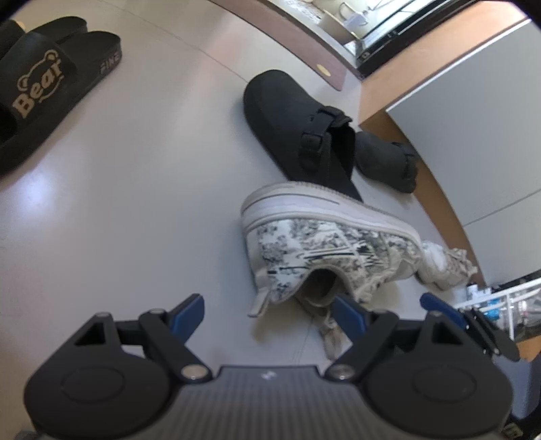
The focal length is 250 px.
Which is the far one, point [352, 91] or point [328, 262]? point [352, 91]
How far into the scene is point [138, 327], counting from the camera? about 8.4 cm
What distance is there between point [352, 91] and point [382, 303]? about 71.6 cm
Order point [316, 58] and point [280, 85] by distance to the camera: which is closest? point [280, 85]
Range to point [144, 81]? about 27.3 cm
Camera distance of point [382, 303]? about 40.1 cm
